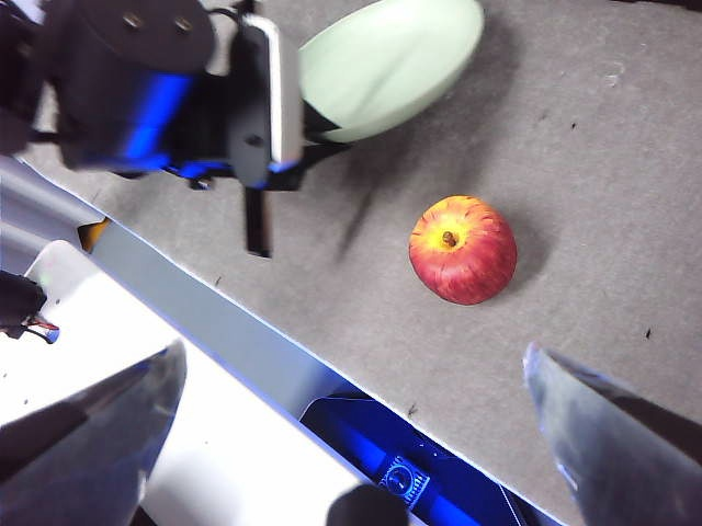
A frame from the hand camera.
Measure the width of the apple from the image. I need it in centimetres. 7.3
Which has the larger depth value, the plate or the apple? plate
